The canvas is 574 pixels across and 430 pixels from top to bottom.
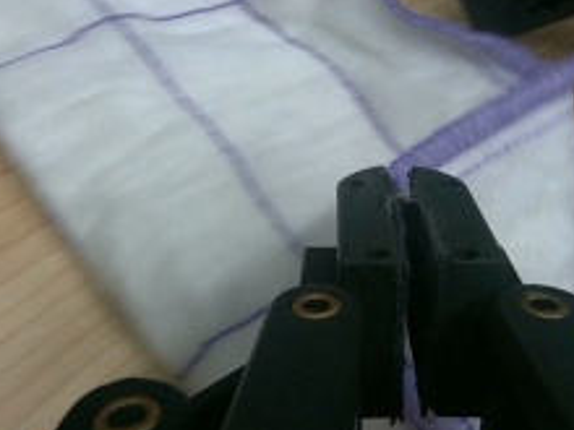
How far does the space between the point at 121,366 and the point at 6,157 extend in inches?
2.56

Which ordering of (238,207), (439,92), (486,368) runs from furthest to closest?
1. (439,92)
2. (238,207)
3. (486,368)

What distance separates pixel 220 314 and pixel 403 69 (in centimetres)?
10.3

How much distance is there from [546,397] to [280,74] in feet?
0.435

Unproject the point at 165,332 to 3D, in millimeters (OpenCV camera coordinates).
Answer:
(-26, 26, 130)

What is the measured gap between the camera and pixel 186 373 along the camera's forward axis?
11.2 centimetres

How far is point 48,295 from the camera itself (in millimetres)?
136

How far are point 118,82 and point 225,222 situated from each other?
0.052 metres

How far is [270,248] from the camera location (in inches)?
5.02

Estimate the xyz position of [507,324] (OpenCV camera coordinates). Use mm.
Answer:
(27, 13, 66)

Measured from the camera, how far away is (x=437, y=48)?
0.594ft

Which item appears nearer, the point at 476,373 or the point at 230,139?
the point at 476,373

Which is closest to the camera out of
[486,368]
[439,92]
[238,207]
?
[486,368]

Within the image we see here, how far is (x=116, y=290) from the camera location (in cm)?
13.6

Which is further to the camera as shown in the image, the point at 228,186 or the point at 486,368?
the point at 228,186

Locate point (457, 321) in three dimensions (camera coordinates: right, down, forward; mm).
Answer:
(23, 15, 75)

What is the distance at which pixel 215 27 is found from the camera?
177mm

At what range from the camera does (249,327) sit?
0.379 ft

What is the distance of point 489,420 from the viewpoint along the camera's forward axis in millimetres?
76

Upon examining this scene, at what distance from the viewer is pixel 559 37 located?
0.210m

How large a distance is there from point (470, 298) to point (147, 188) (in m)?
0.091

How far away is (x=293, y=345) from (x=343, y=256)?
18 millimetres

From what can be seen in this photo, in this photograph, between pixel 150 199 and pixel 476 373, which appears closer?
pixel 476 373
